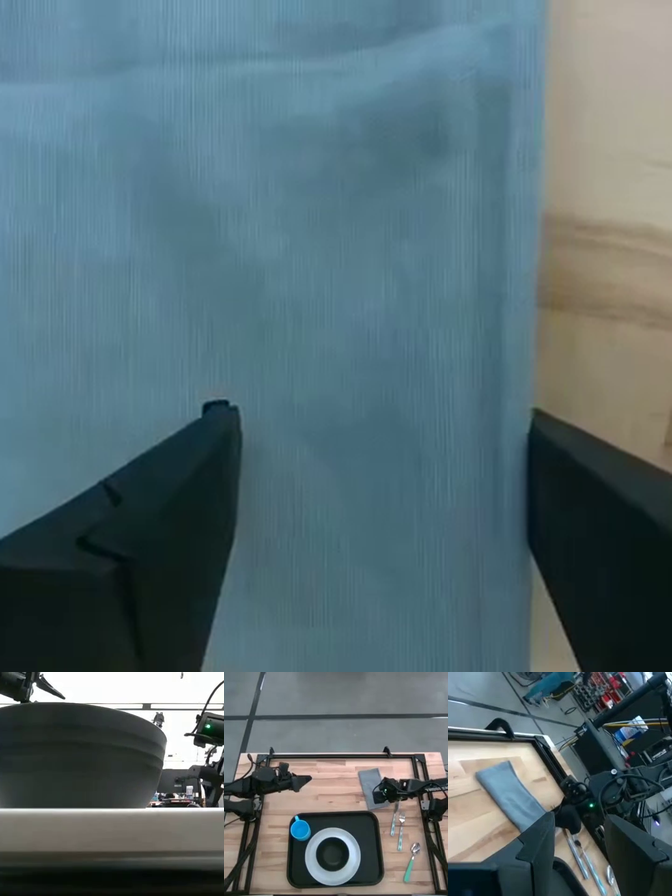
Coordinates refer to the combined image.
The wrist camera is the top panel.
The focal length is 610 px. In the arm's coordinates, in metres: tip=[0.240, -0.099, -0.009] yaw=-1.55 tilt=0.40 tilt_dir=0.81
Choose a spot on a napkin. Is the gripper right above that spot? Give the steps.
Napkin: pixel (245, 225)
Going straight down, the gripper lands at: (396, 436)
Offset right in the image ≈ -0.029 m
Offset up in the image ≈ 0.039 m
Image right, in the arm's axes = (cos(yaw), sin(yaw)) = (cos(-1.55), sin(-1.55)) = (0.021, -1.000)
Image up, in the arm's axes = (-sin(yaw), cos(yaw)) = (1.000, 0.021)
Move = offset right · image right + offset up · image up = -0.029 · (0.021, -1.000) + 0.039 · (1.000, 0.021) = (0.038, 0.030) m
Goal = tip + move = (0.240, -0.099) + (0.038, 0.030) = (0.278, -0.069) m
Length of the move = √(0.038² + 0.030²) = 0.048 m
Lined up (within 0.02 m)? 0.048 ≥ 0.02, so no
